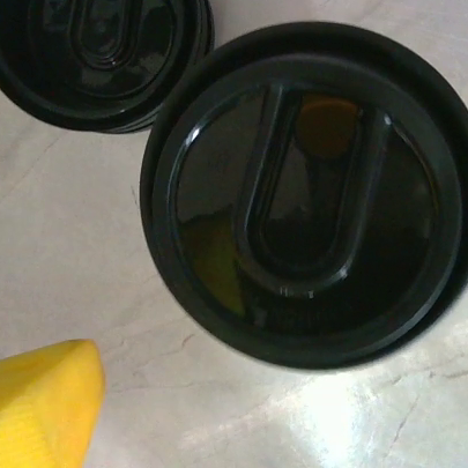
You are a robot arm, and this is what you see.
In the tool frame, the up-or-down offset from the tool line to the takeout coffee at (316, 192) is 0.028m up.
The axial distance from the jaws to the takeout coffee at (316, 192) is 0.022m.
In the left-right direction, the takeout coffee at (316, 192) is displaced from the claw by 0.002m to the right.
